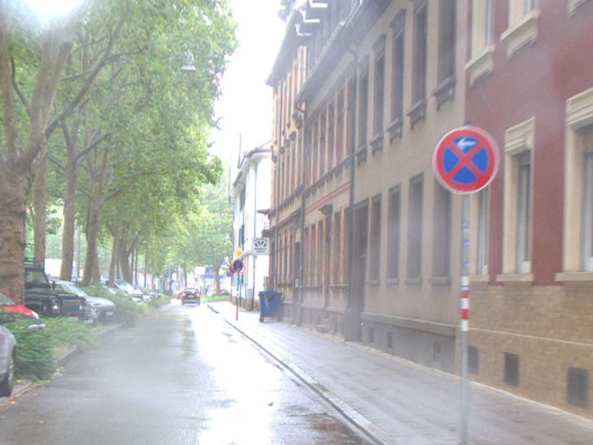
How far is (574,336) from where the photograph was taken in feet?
44.8

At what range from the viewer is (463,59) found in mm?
19856

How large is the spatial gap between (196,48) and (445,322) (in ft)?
86.4

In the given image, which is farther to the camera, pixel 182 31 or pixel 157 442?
pixel 182 31

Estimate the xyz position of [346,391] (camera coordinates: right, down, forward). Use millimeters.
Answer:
(700, 2236, 16054)

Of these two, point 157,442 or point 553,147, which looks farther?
point 553,147

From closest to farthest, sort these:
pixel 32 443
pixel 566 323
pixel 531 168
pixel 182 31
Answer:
pixel 32 443 < pixel 566 323 < pixel 531 168 < pixel 182 31

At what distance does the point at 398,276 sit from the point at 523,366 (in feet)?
31.0

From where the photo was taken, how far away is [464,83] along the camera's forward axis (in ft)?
64.2

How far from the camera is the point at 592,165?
45.1ft

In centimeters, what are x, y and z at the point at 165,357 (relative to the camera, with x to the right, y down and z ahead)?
(-255, 252, 2238)

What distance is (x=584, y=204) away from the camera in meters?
13.7

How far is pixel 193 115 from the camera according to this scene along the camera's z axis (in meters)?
54.9

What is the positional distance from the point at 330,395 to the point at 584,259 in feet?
13.7

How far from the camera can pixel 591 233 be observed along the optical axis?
44.9 ft

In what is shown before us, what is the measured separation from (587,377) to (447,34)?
9.55m

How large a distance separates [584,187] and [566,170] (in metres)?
0.38

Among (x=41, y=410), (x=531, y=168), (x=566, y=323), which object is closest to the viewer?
(x=41, y=410)

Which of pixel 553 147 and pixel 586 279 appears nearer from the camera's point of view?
pixel 586 279

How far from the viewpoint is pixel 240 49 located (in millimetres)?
45667

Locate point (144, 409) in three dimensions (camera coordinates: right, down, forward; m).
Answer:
(-1.79, 2.09, 13.42)

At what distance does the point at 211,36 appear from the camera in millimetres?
45391

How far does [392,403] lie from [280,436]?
3.30 m
